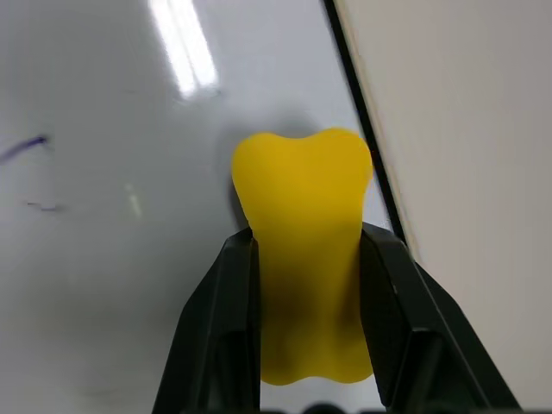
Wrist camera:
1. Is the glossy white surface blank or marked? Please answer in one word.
Marked
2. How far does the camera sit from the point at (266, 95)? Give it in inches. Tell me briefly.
Close to 4.0 inches.
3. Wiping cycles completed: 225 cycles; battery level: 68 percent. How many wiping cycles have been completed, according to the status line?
According to the status line, 225 cycles have been completed.
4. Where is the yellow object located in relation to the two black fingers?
The yellow object is between the two black fingers.
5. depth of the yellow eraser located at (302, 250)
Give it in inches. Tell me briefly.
About 3.3 inches.
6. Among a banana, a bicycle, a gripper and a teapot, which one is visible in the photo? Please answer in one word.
Gripper
